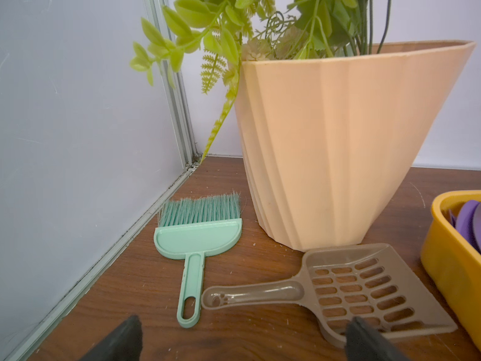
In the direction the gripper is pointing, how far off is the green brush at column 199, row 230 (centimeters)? 17.7 centimeters
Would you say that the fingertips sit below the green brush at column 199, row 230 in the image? yes
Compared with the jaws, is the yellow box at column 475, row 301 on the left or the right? right
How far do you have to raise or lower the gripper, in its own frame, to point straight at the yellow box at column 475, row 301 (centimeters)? 5.0 centimeters down
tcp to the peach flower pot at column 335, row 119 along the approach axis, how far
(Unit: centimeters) 9.6 centimeters
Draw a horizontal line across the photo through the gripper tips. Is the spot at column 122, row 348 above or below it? below
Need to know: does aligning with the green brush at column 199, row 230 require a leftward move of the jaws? yes
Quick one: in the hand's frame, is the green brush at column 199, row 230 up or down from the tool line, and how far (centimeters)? 8.8 centimeters down
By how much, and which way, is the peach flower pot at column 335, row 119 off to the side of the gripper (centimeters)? 6.9 centimeters to the right
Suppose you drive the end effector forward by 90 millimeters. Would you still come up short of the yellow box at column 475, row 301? no
